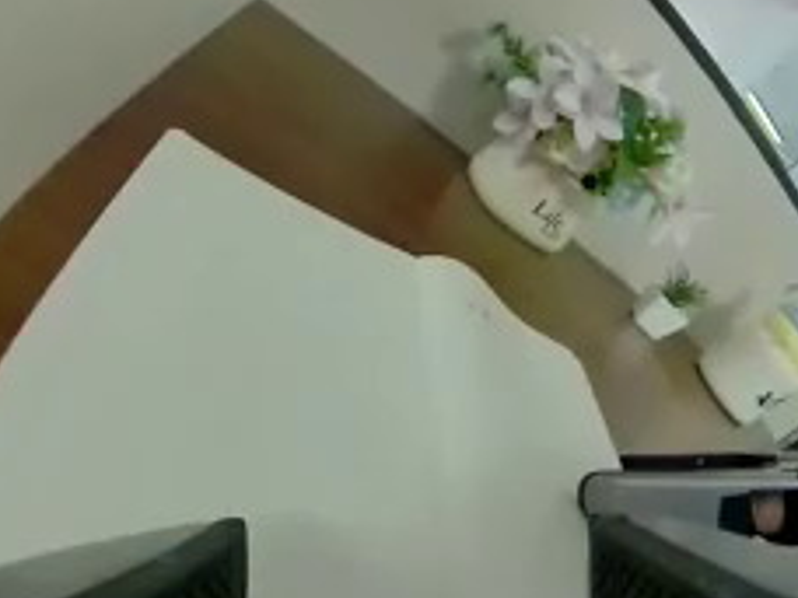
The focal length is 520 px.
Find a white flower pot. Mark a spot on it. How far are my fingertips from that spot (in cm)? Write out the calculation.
Where the fingertips would meet: pixel (455, 514), depth ≈ 11.0 cm
White flower pot: pixel (537, 201), depth ≈ 47.1 cm
Forward = object depth − fingertip depth = 47.1 − 11.0 = 36.1 cm
Right of the fingertips ≈ 10.0 cm
Down from the fingertips ≈ -11.9 cm
Total distance = √(forward² + right² + down²) = √(36.1² + 10.0² + (-11.9)²) = 39.3 cm
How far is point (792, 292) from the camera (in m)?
0.660
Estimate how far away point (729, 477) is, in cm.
19.7
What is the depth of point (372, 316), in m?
0.229
